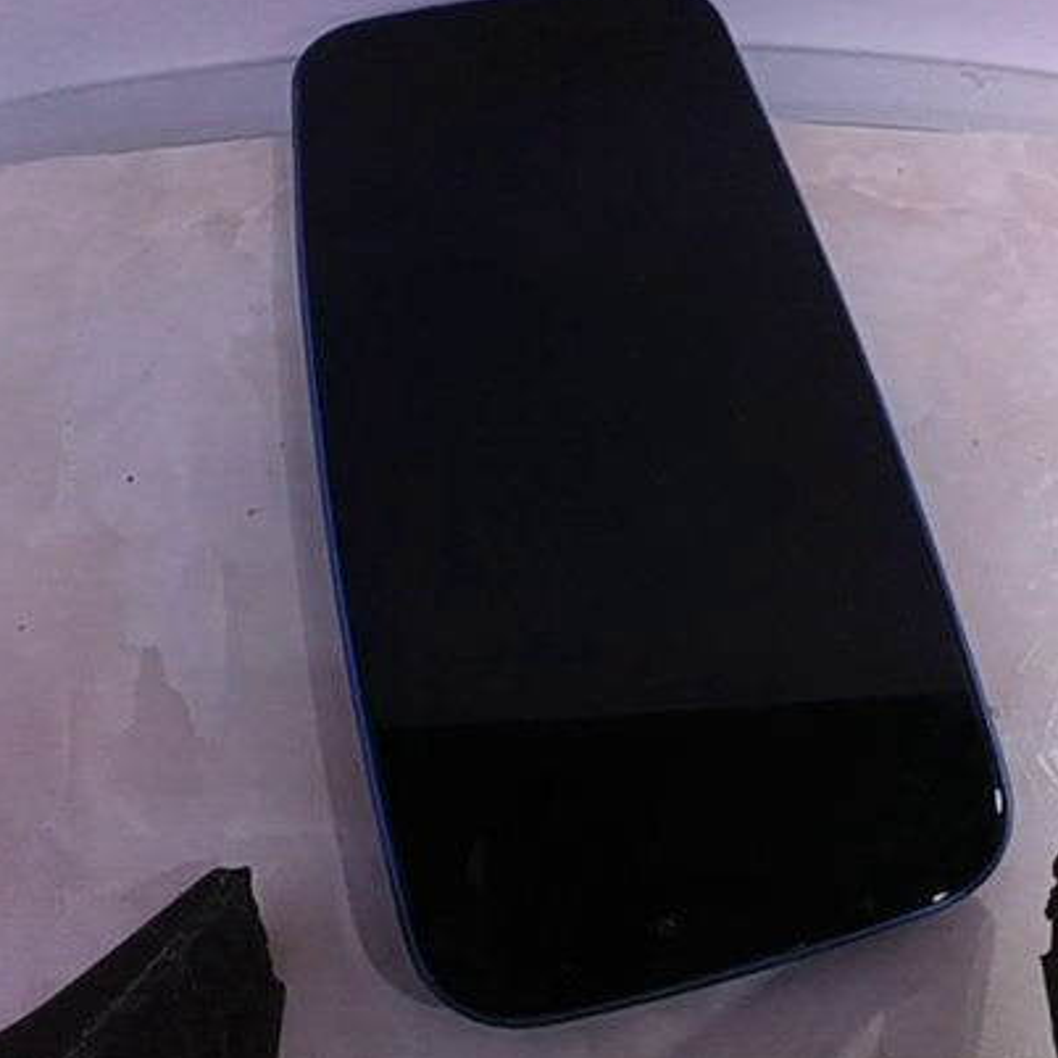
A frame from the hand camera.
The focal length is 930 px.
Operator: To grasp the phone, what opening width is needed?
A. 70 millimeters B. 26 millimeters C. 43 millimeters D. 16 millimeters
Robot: A.
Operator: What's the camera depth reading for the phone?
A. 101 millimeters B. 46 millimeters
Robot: A.
